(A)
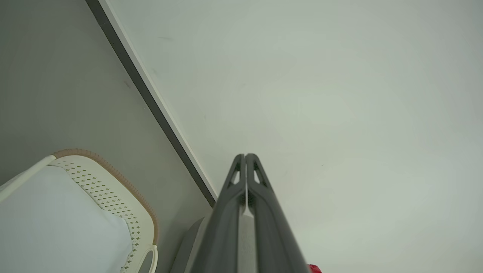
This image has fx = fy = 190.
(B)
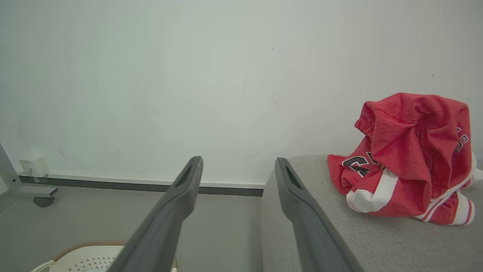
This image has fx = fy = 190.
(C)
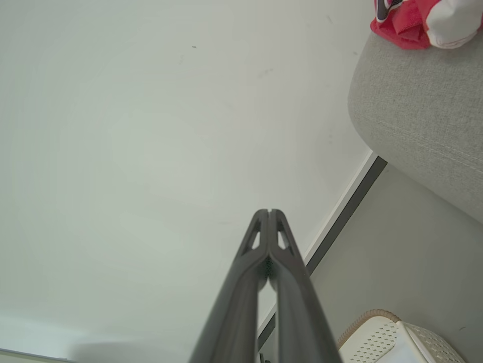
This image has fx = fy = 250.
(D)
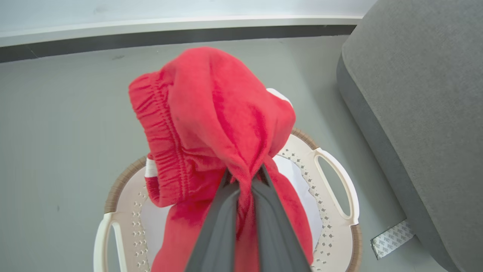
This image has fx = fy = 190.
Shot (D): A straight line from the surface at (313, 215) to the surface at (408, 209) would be 24.8 cm long.
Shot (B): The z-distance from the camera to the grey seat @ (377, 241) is 24.0 cm.
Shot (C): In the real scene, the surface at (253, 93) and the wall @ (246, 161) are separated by 17.5 cm, point to point.
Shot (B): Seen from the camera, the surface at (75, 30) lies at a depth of 57.5 cm.
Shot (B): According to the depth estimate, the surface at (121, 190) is 85.9 cm from the camera.
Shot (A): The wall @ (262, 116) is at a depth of 68.7 cm.
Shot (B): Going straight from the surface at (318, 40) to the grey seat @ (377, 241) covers 57.3 cm.
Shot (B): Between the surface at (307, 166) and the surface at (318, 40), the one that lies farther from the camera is the surface at (318, 40).
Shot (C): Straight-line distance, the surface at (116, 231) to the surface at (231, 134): 45.2 cm.
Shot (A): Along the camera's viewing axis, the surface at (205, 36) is 55.8 cm out.
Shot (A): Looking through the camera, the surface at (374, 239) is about 102.6 cm away.
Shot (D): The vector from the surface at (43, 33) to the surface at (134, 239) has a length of 50.8 cm.
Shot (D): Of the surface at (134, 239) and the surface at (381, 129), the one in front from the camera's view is the surface at (134, 239).
